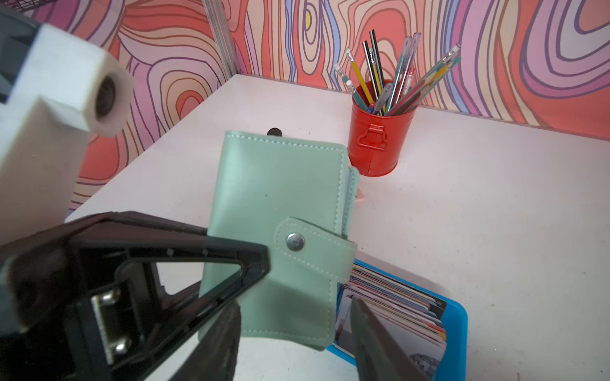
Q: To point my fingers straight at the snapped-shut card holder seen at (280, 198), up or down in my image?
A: up
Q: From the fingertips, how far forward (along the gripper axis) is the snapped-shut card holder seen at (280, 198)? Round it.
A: about 4 cm
